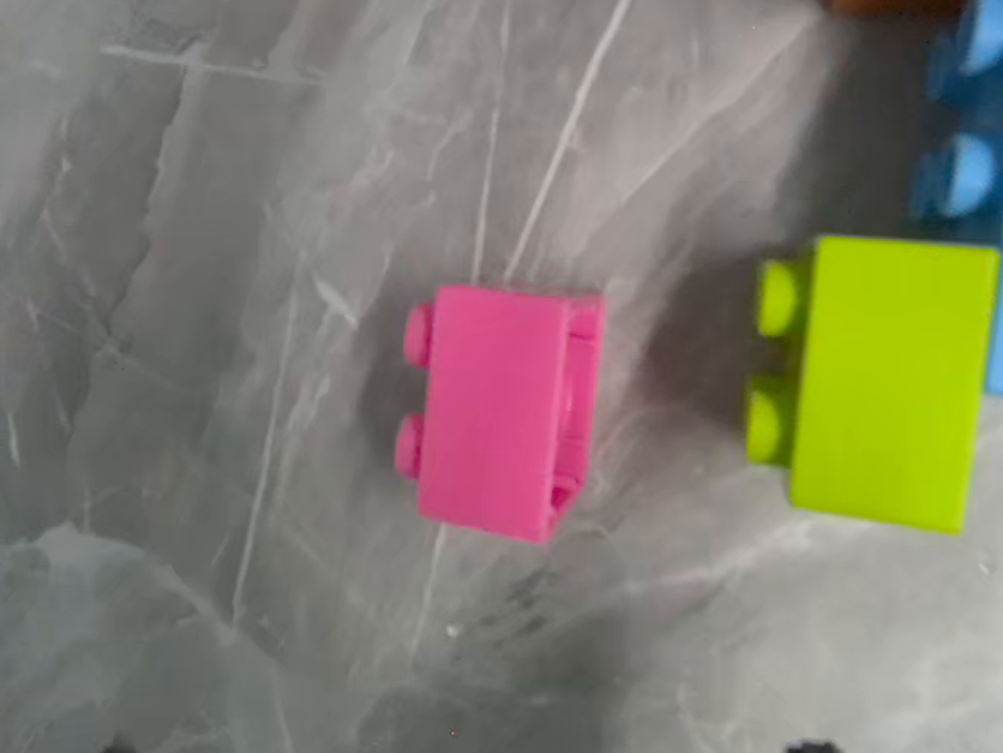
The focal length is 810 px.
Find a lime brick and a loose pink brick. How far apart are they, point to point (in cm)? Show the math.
Lime brick: pixel (881, 383), depth ≈ 9.6 cm
Loose pink brick: pixel (504, 407), depth ≈ 11.1 cm
Offset across the image ≈ 4.5 cm
Depth offset = 11.1 − 9.6 = 1.5 cm
Total distance = √(offset across the image² + depth offset²) = √(4.5² + 1.5²) = 4.7 cm
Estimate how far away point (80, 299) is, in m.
0.172
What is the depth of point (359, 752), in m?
0.157
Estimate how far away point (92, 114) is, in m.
0.169
